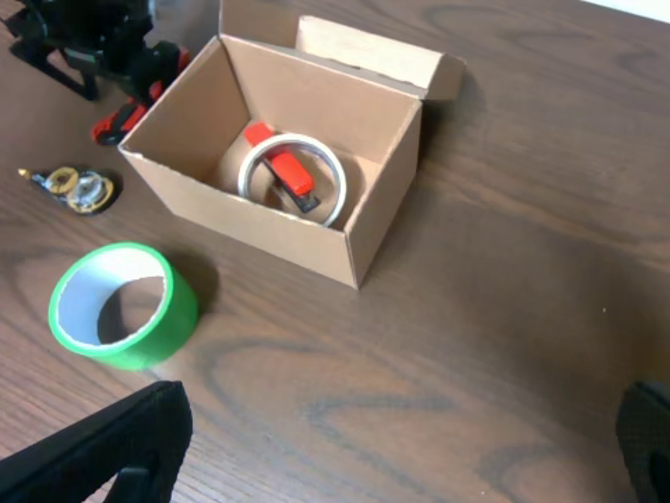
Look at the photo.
To find the green roll in a copy of this photo rotated 180 degrees, should you look on the left or right?

Right

If a spotlight crossed the photo starting at the left edge, would it light the green roll after or before lighting the centre?

Before

